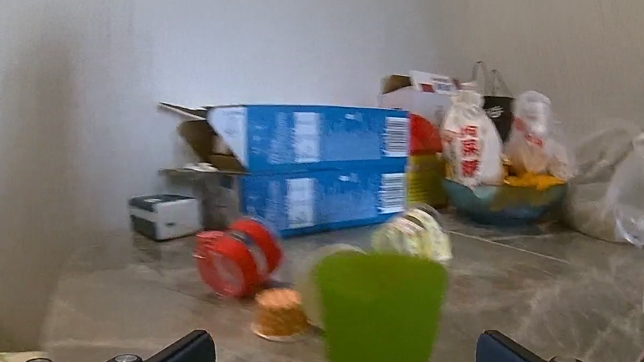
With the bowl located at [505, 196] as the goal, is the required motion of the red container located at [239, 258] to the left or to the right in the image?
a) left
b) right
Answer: b
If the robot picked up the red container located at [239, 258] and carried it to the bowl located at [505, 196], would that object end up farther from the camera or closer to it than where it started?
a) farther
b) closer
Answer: a
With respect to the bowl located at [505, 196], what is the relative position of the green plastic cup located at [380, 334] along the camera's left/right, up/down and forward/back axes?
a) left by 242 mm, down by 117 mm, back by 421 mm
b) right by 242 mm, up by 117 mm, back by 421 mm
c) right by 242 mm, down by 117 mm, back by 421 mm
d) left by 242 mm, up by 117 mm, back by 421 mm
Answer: a
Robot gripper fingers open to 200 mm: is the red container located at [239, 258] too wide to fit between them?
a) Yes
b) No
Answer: b
